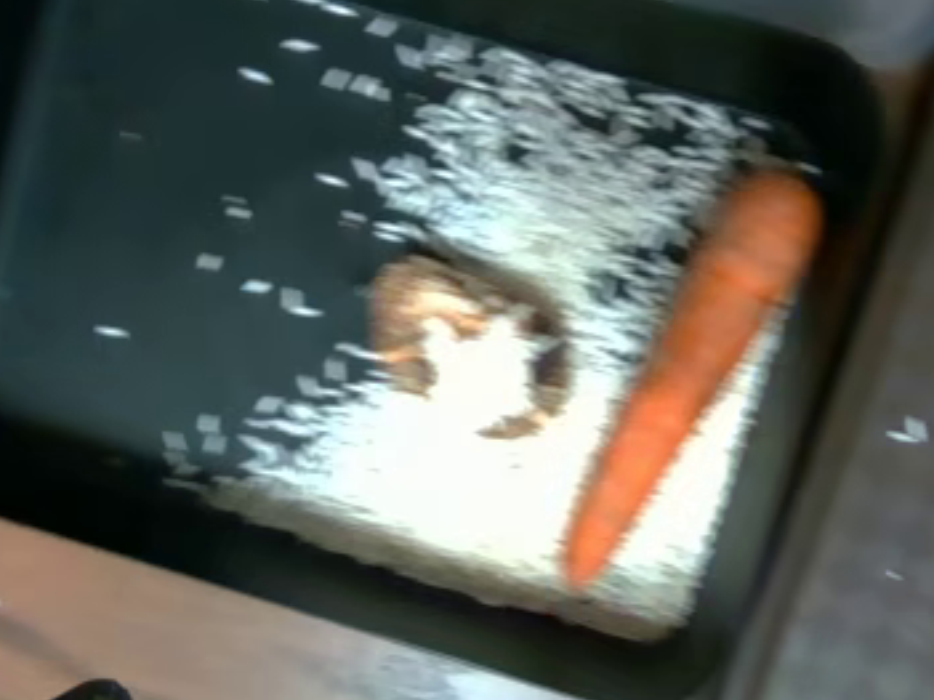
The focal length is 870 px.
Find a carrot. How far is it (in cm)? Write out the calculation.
Position in the image: (749, 259)
Opposite edges: (568, 578), (796, 178)
Size in pixels = sqrt((796 - 568)**2 + (578 - 178)**2) = 460 px
Real size ~ 13.0 cm
Depth = focal length * real size / size in pixels = 870 * 13.0 / 460 = 24.6 cm
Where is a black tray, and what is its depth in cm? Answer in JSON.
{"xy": [27, 469], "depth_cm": 27.9}
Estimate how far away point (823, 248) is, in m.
0.256
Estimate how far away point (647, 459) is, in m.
0.248
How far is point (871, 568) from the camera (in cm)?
26.6
